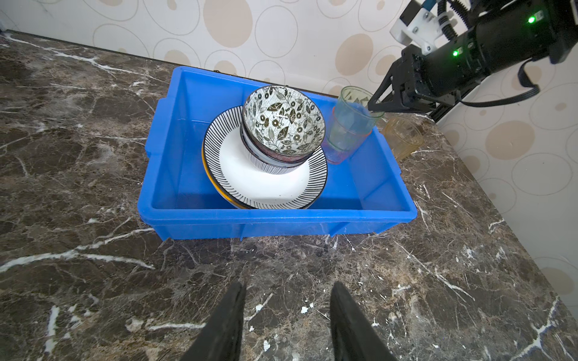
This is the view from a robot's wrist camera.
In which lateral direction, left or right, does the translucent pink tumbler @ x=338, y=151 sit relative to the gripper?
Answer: right
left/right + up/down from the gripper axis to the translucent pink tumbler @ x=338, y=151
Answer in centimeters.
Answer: 10.7 centimeters to the right, 4.5 centimeters down
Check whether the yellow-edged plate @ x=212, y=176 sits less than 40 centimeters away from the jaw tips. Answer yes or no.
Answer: yes
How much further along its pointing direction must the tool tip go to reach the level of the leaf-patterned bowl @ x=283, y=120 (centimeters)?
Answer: approx. 27.6 centimeters
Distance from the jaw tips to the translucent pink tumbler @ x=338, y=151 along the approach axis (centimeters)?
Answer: approx. 32.3 centimeters
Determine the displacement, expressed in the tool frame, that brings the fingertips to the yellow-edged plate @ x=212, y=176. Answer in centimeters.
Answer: 9.5 centimeters to the left, 2.8 centimeters down, 18.3 centimeters forward
